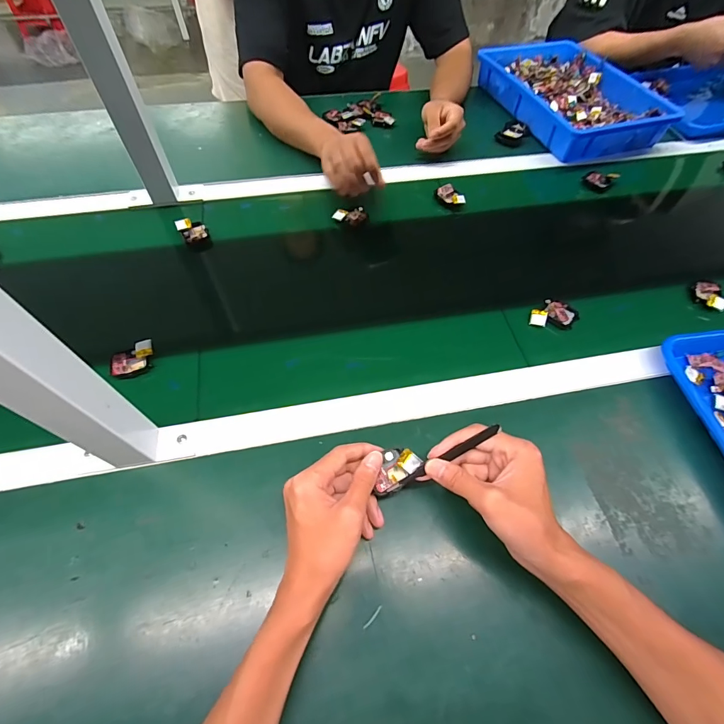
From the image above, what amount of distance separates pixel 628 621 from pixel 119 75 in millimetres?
773

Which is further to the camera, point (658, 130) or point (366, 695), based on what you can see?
point (658, 130)

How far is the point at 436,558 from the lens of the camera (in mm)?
366

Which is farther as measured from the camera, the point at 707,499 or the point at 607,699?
the point at 707,499

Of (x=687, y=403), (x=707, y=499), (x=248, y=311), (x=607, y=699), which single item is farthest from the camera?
(x=248, y=311)

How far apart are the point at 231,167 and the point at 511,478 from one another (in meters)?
0.703

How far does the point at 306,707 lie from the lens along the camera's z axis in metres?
0.306

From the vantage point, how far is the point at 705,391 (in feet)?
1.485

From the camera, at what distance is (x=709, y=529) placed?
0.389 m

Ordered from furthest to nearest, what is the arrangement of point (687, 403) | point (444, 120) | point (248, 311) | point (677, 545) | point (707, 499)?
point (248, 311), point (444, 120), point (687, 403), point (707, 499), point (677, 545)

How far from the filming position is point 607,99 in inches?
31.19

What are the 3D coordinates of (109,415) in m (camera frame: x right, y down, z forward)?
(-0.220, 0.047, 0.331)

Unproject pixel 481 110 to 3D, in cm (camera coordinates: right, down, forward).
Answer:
(25.3, -53.4, 80.9)

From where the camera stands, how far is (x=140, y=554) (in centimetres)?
35.8

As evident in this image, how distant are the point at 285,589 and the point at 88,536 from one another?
0.694 feet

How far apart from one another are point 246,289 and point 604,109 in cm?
85.5

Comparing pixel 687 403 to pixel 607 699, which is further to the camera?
pixel 687 403

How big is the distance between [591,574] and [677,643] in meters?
0.071

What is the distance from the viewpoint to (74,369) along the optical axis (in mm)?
290

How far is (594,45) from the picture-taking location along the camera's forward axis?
2.889ft

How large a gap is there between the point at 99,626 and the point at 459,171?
780 mm

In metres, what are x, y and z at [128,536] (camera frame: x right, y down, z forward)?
(-0.225, 0.167, 0.367)

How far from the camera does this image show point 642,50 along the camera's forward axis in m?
0.835
